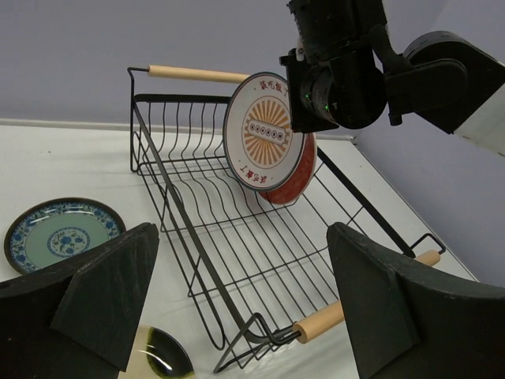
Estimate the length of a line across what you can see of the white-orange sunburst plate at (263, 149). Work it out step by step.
Physical span ~ 19.3 cm
Edges: (244, 82), (277, 186)
Span in pixels = sqrt((277 - 244)**2 + (186 - 82)**2) = 109 px
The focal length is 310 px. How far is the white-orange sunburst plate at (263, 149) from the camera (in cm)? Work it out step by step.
Distance = focal length * physical span / span in pixels = 310 * 19.3 / 109 = 54.9 cm
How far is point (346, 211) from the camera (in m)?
0.731
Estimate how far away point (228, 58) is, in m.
0.671
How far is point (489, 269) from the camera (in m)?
0.742
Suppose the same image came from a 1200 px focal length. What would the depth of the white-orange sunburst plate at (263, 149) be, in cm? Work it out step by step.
Distance = focal length * physical span / span in pixels = 1200 * 19.3 / 109 = 212.5 cm
